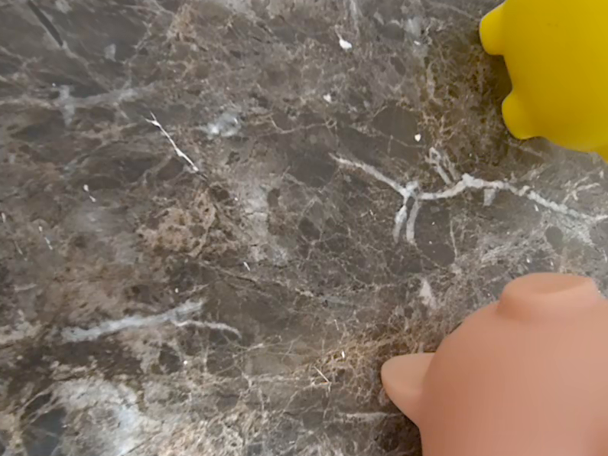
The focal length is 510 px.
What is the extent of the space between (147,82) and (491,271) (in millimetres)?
191

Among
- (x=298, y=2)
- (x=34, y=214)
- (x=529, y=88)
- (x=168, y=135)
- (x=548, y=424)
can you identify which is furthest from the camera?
(x=529, y=88)

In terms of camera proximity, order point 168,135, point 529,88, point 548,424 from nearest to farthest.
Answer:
1. point 548,424
2. point 168,135
3. point 529,88

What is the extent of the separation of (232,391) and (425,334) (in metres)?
0.100

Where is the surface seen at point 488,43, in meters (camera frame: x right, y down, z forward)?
(0.111, -0.102, 0.309)

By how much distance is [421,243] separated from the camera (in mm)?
255

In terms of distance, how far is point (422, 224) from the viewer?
258 mm

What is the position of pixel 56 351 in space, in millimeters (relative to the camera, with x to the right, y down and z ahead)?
(-79, 38, 170)

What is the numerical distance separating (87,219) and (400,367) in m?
0.138

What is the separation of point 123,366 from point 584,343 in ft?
0.516

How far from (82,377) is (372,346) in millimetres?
118

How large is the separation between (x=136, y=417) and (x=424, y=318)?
0.137 metres

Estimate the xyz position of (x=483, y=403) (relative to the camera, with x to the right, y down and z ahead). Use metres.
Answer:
(0.062, 0.057, 0.168)

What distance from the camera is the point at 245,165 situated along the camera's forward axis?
218 millimetres

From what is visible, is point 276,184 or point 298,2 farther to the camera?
point 298,2

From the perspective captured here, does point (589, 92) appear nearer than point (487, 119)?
Yes

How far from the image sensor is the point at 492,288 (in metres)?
0.272

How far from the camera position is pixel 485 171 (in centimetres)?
29.1

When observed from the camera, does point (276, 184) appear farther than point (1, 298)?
Yes

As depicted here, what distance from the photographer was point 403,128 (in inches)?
10.49

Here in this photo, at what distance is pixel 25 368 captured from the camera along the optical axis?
6.48 inches

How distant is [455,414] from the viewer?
0.575 feet

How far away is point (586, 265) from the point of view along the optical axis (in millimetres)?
319
